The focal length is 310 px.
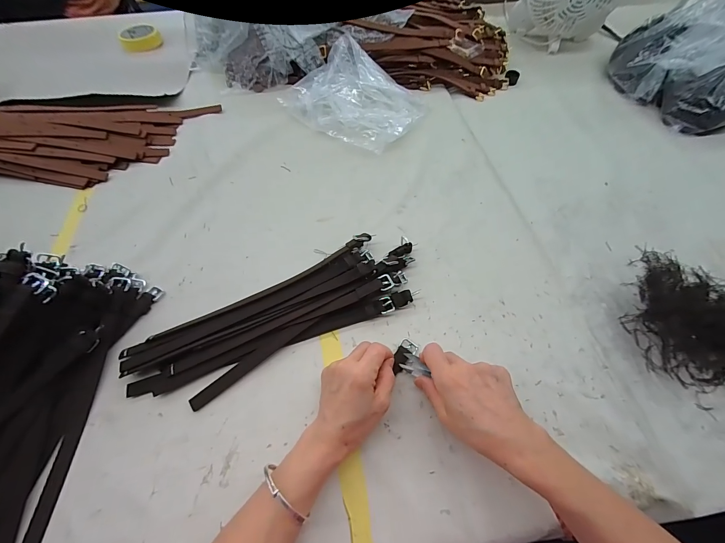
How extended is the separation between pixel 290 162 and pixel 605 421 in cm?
56.9

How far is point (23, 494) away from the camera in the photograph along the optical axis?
294 mm

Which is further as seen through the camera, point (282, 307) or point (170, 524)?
point (282, 307)

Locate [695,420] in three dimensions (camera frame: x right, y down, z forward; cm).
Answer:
(37.1, 16.7, 34.4)

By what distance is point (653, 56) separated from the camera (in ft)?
2.030

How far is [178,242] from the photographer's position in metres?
0.463

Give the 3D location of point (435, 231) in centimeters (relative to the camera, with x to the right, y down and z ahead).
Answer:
(11.0, -6.1, 47.0)

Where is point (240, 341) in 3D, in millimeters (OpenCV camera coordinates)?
(-149, 85, 374)

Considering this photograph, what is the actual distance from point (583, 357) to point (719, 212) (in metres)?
0.395

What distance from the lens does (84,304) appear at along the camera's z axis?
1.171ft

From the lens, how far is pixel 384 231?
47.1 cm

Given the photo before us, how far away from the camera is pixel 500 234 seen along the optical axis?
1.535 ft

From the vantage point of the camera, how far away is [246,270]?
0.433m

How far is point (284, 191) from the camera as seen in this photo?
52.0 cm

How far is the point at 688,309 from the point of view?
1.328 feet

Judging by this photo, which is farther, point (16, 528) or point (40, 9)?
point (40, 9)

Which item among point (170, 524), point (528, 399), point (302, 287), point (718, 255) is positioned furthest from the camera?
point (718, 255)

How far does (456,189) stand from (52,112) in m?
0.731

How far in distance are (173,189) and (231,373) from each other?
34.6cm

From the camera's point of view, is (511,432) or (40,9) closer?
(511,432)

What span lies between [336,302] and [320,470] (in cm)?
18.2

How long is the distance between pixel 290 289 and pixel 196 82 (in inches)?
22.48

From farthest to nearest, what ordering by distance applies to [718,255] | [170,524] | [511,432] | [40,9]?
[40,9], [718,255], [170,524], [511,432]
